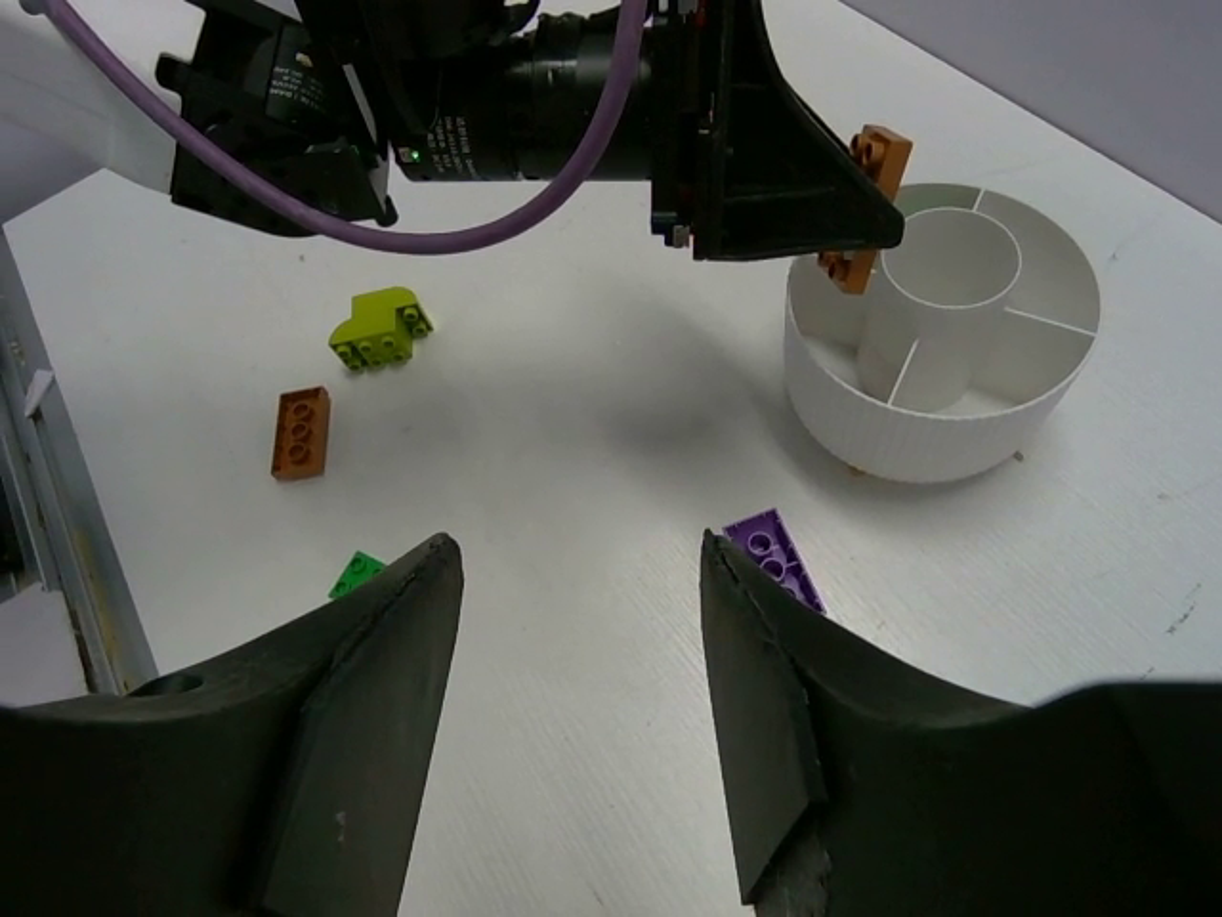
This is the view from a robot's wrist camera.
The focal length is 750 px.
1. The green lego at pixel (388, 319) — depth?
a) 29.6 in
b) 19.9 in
b
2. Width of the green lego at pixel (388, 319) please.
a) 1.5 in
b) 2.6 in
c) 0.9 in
b
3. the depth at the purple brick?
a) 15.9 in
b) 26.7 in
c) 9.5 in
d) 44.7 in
a
